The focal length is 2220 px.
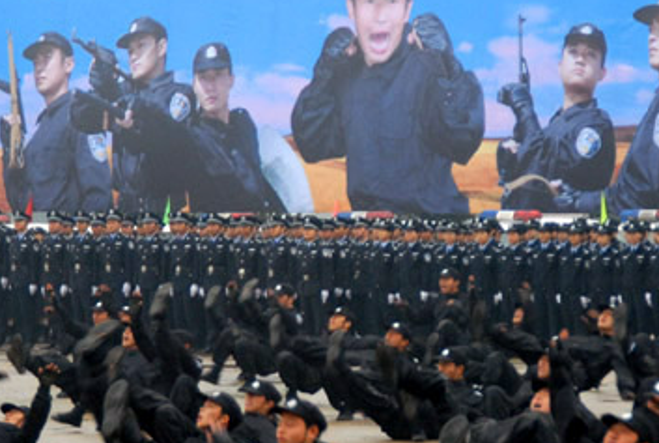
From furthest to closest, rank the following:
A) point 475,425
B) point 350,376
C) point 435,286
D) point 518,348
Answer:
point 435,286 → point 350,376 → point 518,348 → point 475,425

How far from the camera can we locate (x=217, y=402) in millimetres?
12432

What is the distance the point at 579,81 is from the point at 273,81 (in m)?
5.74

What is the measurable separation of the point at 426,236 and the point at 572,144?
224 inches

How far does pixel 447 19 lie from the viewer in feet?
119

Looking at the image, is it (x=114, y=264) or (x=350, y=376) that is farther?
(x=114, y=264)

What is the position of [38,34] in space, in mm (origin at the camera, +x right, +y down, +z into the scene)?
(-5204, -3332, 39769)

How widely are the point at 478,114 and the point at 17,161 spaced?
29.7 feet

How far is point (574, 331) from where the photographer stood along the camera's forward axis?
27980 millimetres

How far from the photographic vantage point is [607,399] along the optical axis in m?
22.6

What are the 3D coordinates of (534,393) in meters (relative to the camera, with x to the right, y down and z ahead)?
(1.27, 1.06, 13.70)

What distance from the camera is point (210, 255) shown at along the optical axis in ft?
99.6

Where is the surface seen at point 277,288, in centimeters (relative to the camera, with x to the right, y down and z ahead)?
(-64, 83, 2724)

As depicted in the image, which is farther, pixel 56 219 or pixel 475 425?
pixel 56 219

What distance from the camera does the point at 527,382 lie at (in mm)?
16173

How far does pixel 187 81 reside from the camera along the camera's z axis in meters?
38.4

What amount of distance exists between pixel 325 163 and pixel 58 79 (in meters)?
5.46

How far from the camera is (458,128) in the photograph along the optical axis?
35.7 meters

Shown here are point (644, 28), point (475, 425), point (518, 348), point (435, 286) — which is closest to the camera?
point (475, 425)

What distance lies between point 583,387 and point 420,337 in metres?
6.52

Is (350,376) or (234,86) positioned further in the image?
(234,86)

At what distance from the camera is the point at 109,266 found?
31022mm

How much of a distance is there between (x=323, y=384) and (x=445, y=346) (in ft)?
3.81
